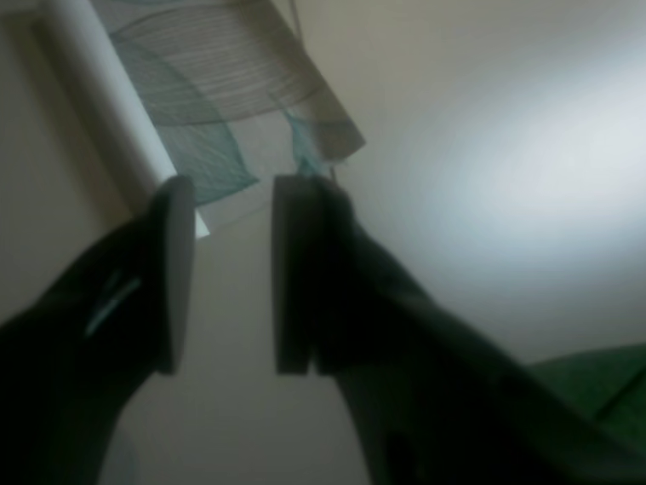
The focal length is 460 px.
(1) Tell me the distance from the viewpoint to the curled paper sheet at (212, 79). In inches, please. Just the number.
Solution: 8.1
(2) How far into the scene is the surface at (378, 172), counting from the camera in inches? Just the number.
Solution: 9.0
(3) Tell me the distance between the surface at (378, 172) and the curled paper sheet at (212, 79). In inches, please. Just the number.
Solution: 3.5
